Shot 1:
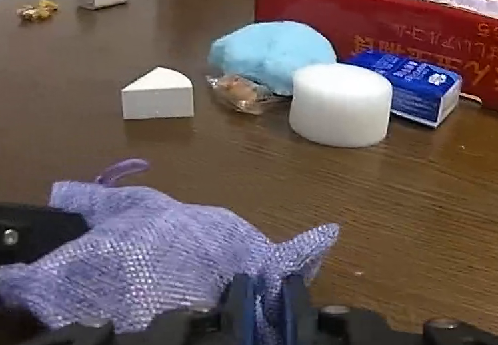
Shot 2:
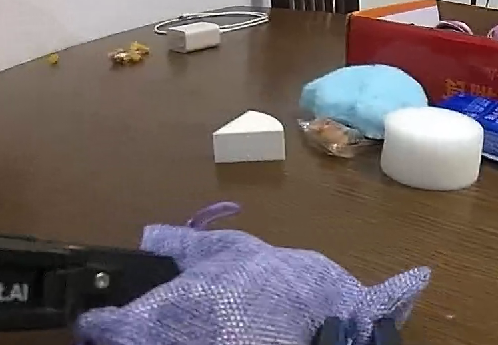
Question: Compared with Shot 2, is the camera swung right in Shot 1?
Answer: yes

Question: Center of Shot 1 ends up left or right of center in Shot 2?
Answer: right

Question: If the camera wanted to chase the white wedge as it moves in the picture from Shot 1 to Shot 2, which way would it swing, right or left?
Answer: right

